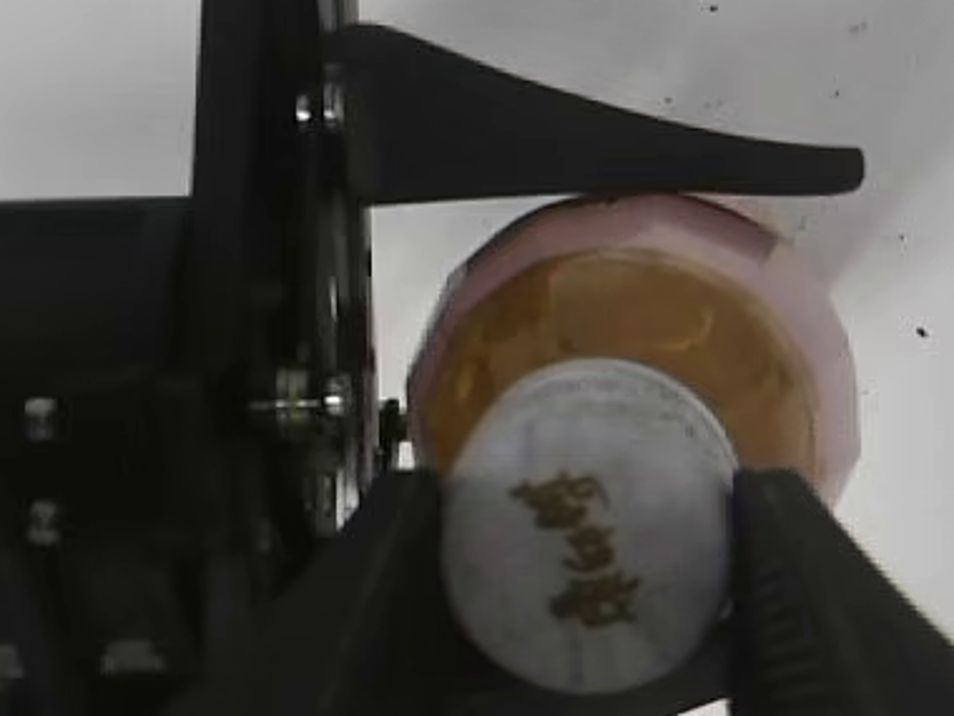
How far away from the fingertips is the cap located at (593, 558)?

around 0.8 inches

